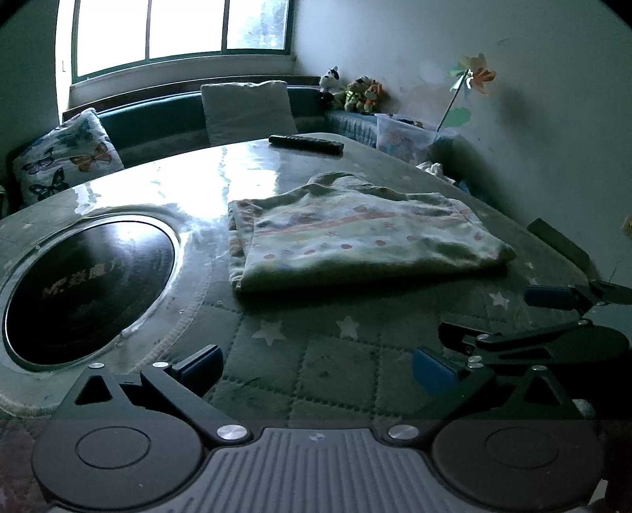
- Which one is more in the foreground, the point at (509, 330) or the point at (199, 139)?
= point at (509, 330)
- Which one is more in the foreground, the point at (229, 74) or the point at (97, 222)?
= point at (97, 222)
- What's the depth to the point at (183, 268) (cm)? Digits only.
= 26.4
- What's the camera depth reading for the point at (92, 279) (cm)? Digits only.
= 24.0
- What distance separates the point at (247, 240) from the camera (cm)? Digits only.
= 27.8
